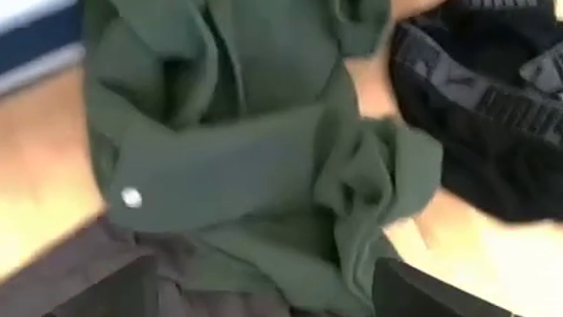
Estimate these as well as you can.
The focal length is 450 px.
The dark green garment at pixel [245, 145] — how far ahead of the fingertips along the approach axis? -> 196 mm
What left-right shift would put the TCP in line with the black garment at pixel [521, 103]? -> right by 227 mm
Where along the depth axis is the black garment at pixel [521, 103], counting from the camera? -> 363 mm
